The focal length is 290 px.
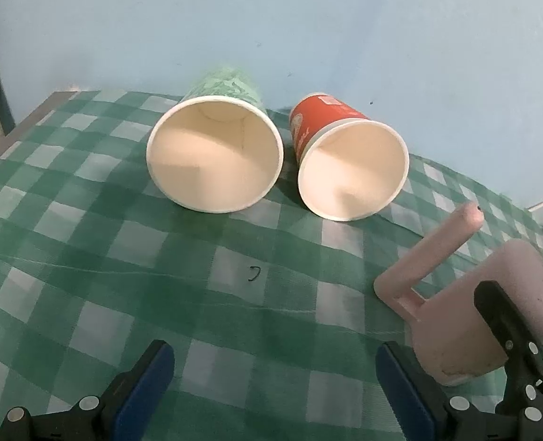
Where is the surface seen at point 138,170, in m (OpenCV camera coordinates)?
(-0.108, -0.043, 0.217)

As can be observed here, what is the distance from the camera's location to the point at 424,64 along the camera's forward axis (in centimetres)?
26.5

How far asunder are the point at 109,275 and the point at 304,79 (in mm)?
280

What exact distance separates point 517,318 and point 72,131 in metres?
0.377

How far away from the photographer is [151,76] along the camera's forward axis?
0.998 feet

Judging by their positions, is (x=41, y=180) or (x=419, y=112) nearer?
(x=41, y=180)

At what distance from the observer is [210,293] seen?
16.4cm

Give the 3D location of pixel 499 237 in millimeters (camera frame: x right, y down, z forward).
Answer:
(307, 9, 304)

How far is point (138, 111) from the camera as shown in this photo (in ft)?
0.907

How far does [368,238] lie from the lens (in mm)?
229

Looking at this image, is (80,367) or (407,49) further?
(407,49)

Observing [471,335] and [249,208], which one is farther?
[249,208]

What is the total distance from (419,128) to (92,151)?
0.370 metres

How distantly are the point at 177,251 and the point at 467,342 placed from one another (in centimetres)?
18.8

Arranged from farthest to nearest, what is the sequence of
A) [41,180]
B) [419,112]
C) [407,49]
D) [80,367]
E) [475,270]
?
[419,112]
[407,49]
[41,180]
[475,270]
[80,367]

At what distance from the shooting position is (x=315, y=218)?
0.228 meters

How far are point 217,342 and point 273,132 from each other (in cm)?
12.4

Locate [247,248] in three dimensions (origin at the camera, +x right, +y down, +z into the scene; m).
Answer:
(-0.016, 0.019, 0.192)

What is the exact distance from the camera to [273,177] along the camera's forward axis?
0.625ft

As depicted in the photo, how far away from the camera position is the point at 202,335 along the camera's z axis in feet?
0.482

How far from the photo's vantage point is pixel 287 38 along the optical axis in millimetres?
268

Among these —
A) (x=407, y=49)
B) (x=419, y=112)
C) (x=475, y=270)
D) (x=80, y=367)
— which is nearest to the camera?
(x=80, y=367)

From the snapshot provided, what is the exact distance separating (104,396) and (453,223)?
17.6 centimetres
